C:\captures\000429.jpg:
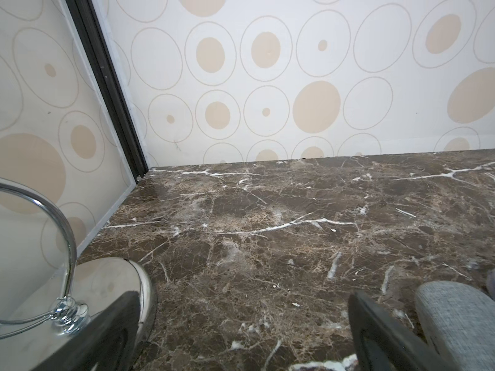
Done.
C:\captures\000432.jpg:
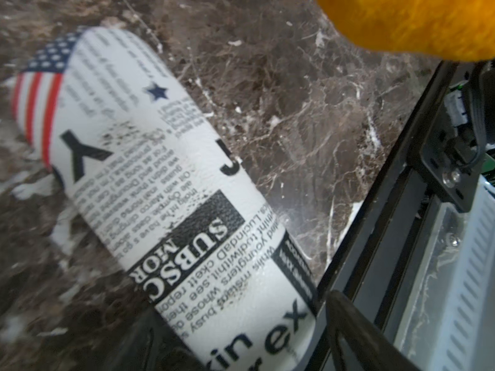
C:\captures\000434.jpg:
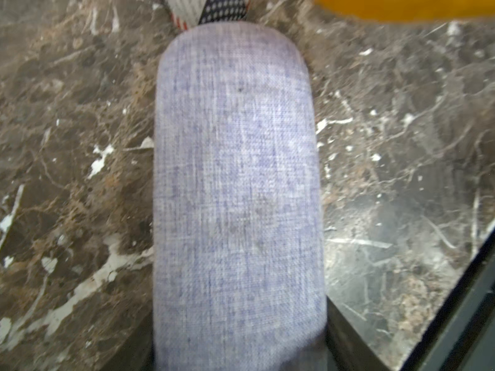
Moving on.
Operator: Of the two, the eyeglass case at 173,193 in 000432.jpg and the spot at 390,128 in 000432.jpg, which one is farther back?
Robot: spot at 390,128 in 000432.jpg
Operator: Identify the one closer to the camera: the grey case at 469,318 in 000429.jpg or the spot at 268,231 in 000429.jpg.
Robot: grey case at 469,318 in 000429.jpg
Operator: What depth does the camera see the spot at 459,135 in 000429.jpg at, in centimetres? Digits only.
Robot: 49.3
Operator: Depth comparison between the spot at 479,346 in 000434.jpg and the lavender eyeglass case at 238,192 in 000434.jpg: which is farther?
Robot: spot at 479,346 in 000434.jpg
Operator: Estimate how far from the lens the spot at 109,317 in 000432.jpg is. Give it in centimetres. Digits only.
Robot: 9.0
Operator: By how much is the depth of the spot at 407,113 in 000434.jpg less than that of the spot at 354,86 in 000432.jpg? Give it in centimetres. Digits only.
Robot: 2.5
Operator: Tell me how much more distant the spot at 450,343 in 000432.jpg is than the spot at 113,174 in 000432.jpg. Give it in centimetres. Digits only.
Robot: 7.9
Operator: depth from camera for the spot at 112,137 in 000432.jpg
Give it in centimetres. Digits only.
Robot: 7.6
